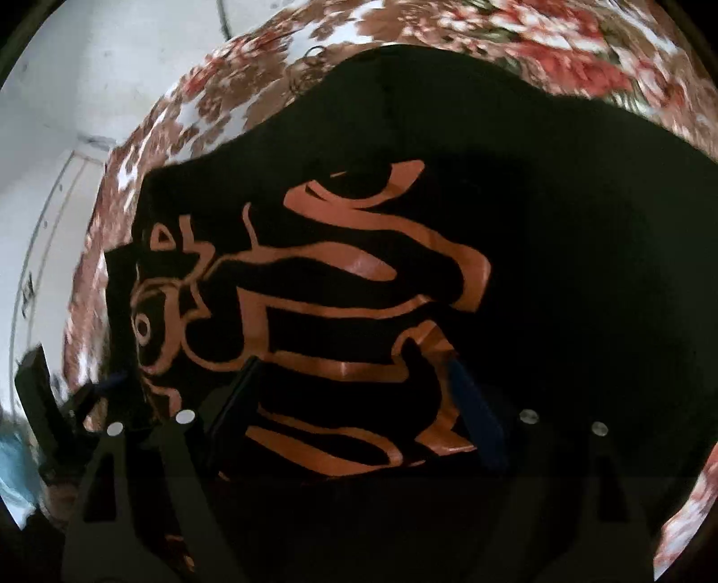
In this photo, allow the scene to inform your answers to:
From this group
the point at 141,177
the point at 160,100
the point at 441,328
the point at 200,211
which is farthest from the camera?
the point at 160,100

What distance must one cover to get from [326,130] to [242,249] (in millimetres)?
95

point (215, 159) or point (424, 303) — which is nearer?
point (424, 303)

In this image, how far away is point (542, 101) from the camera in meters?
0.126

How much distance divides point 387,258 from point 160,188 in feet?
0.832

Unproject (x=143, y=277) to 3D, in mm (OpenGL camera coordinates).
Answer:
(-182, 10, -180)

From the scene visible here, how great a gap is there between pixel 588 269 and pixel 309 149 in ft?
0.590

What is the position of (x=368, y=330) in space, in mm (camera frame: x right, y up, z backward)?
(4, -16, -111)

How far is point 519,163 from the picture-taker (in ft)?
0.417

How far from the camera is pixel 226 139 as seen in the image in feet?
0.975

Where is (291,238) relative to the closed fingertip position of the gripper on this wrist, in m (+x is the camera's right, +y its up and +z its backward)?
(-0.035, 0.062, -0.004)

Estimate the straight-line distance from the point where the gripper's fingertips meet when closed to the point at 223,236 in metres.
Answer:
0.116

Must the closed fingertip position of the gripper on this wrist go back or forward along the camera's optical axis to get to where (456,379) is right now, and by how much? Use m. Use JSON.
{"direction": "back", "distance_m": 0.032}

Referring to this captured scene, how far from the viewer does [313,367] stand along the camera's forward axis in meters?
0.110

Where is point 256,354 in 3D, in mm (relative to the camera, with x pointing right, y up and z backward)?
(-46, -29, -115)

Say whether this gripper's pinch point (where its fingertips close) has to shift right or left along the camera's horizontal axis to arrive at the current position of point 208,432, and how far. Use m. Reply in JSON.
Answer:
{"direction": "left", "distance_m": 0.046}

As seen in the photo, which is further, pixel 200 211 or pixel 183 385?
pixel 200 211

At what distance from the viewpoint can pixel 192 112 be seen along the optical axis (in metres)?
0.384

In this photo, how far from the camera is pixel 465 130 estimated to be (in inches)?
5.39

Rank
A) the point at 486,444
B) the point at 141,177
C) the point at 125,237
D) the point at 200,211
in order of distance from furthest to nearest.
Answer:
the point at 141,177
the point at 125,237
the point at 200,211
the point at 486,444

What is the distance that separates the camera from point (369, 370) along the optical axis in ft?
0.352

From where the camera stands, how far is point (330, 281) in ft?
0.389

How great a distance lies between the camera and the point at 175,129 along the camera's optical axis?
403mm

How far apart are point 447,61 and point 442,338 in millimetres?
193

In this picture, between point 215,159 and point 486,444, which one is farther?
point 215,159

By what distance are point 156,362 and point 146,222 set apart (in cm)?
16.3

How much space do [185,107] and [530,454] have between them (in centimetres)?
69.5
